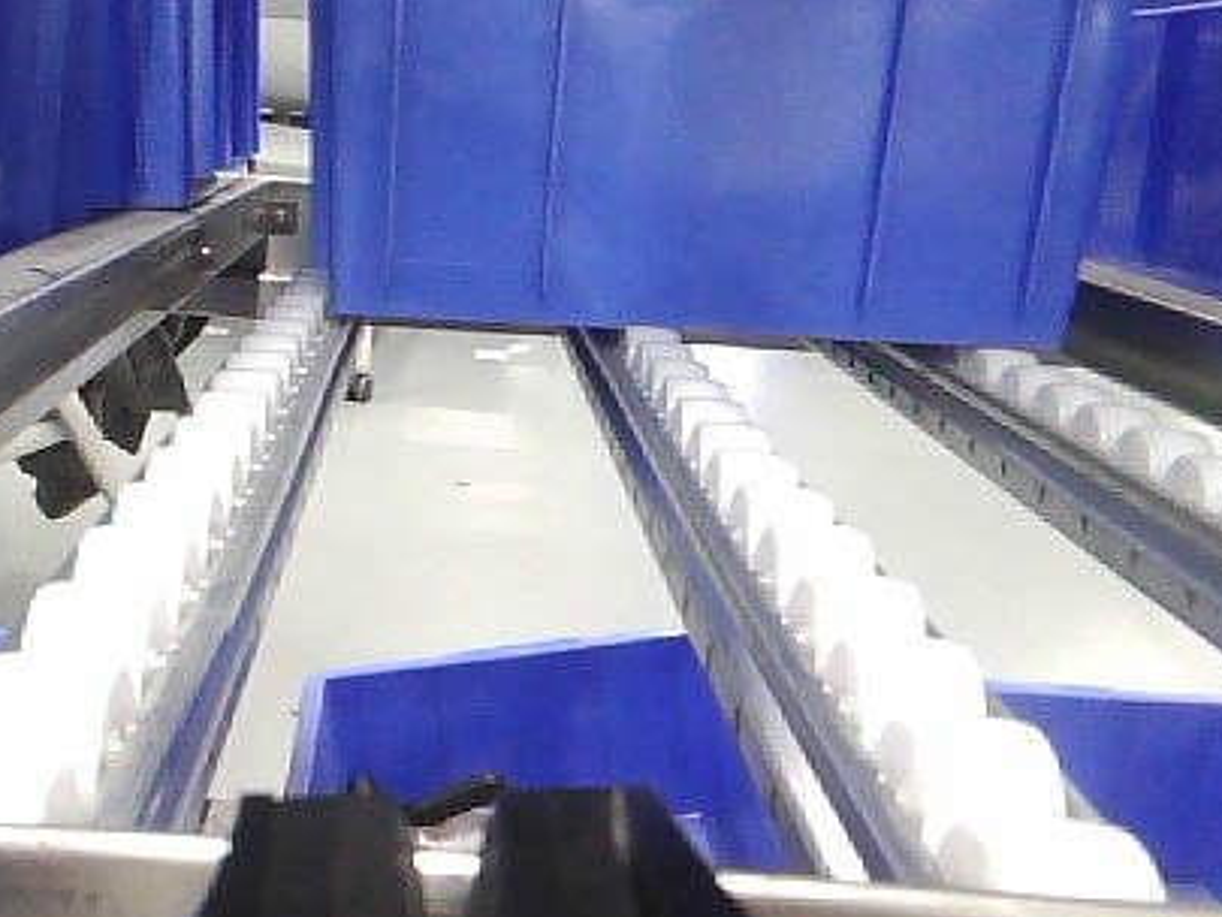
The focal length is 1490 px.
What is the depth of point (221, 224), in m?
1.017
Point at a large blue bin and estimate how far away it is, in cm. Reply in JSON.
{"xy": [674, 73], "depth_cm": 61.1}
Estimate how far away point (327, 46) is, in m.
0.635
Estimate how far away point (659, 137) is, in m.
0.628
